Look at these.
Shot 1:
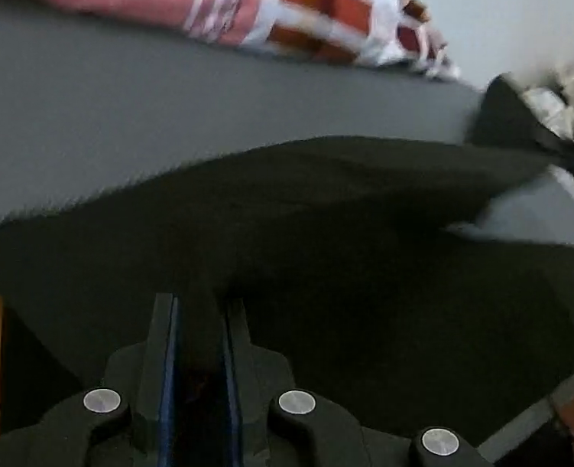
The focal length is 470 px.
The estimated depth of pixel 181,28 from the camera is 48 cm.
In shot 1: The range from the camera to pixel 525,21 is 98 cm.
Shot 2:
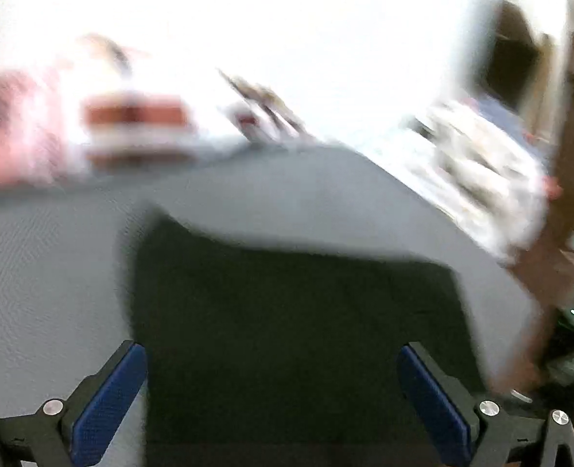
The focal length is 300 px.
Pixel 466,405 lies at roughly 6 cm from the camera.
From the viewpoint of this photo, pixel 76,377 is 16 cm away.
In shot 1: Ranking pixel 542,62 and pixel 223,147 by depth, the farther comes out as pixel 542,62.
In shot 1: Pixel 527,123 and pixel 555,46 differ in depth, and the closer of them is pixel 527,123.
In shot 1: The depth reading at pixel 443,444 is 7 cm.
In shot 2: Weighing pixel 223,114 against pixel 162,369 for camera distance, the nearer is pixel 162,369.
